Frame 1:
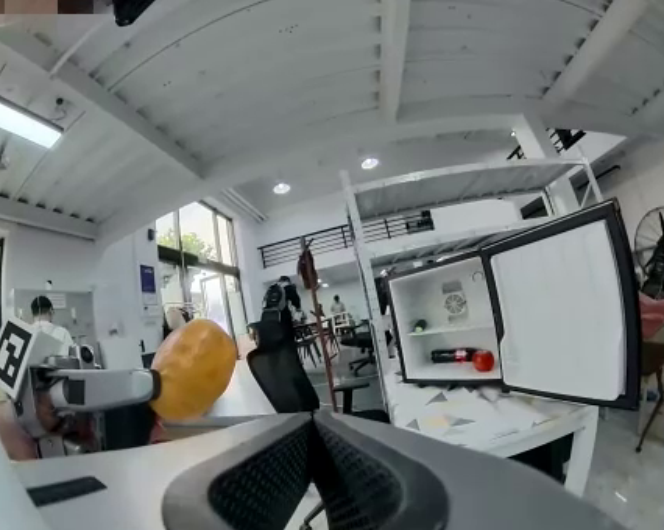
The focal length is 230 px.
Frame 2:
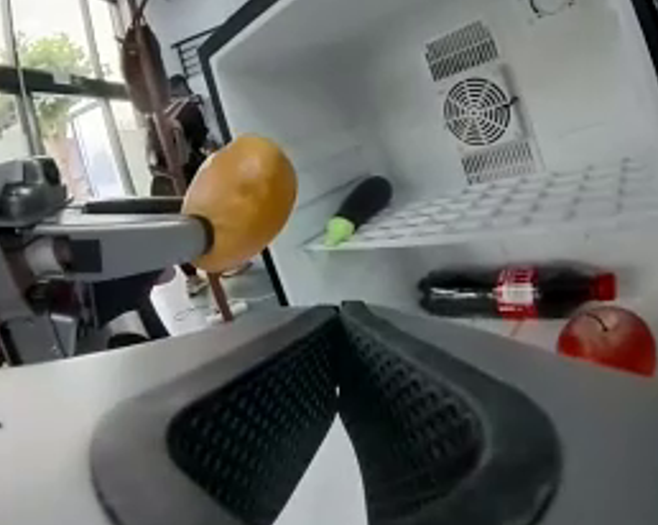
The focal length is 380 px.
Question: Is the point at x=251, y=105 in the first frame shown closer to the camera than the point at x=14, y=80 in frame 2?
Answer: Yep

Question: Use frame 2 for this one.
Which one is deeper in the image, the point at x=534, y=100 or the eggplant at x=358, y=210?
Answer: The eggplant at x=358, y=210

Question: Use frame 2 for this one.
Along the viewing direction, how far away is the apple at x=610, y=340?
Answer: About 0.3 meters

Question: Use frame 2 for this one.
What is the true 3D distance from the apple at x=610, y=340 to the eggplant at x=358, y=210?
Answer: About 0.3 meters

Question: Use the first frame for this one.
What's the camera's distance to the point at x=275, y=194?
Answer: About 6.8 meters

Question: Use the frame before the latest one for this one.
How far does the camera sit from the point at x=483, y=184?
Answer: About 1.6 meters

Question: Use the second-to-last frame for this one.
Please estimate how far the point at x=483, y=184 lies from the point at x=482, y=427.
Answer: About 1.7 meters

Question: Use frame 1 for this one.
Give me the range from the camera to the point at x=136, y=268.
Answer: About 3.0 meters

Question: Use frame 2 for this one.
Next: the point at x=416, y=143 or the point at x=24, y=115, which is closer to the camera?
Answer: The point at x=416, y=143

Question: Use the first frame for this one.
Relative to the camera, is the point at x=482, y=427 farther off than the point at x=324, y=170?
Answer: Nope

